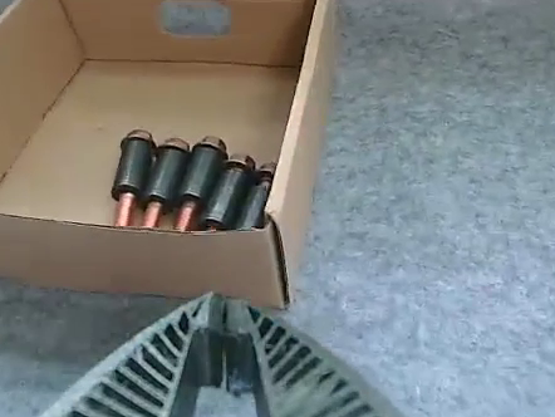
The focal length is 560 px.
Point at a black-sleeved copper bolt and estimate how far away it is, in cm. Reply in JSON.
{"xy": [136, 146], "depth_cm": 32.2}
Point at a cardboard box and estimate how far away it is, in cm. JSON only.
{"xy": [3, 162], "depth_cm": 34.8}
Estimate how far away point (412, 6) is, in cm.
42.6
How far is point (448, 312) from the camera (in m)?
0.26
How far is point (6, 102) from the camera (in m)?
0.35
